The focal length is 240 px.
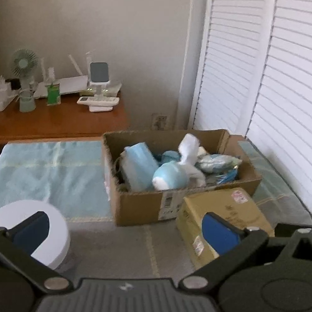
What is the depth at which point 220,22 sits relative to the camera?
0.743 m

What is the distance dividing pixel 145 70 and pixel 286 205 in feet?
2.600

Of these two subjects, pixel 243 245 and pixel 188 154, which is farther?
pixel 188 154

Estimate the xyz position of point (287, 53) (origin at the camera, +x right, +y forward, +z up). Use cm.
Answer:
(29.5, 42.4, 22.2)

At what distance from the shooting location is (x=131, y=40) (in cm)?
87.5

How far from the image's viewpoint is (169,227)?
322mm

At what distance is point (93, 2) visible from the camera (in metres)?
0.752

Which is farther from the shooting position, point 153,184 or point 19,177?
point 19,177

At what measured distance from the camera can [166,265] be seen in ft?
0.891

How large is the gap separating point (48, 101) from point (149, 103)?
1.536 feet

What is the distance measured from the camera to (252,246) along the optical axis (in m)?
0.081

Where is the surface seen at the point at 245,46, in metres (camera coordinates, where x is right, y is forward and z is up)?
(0.278, 0.621, 0.327)

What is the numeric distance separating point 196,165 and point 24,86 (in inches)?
24.57

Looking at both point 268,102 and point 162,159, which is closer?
point 162,159

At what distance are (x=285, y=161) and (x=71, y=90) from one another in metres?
0.716

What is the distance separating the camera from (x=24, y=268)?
60 millimetres

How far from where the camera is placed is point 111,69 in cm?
92.6
